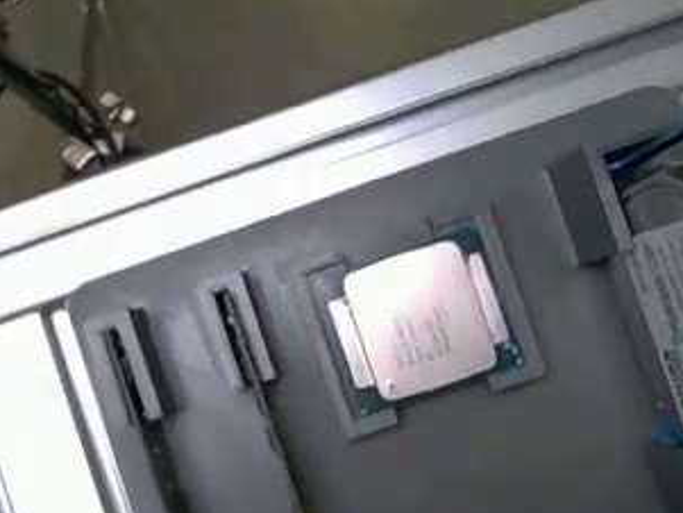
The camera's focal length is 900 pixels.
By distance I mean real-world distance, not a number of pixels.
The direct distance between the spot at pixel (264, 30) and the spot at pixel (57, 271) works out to 0.941 m.
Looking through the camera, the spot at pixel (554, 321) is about 0.287 m away.
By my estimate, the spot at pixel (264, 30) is 1.189 m from the camera.
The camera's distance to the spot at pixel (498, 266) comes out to 0.278 m.
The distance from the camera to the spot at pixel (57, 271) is 0.297 m.
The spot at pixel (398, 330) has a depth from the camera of 0.273 m.
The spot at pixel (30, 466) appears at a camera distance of 0.292 m.
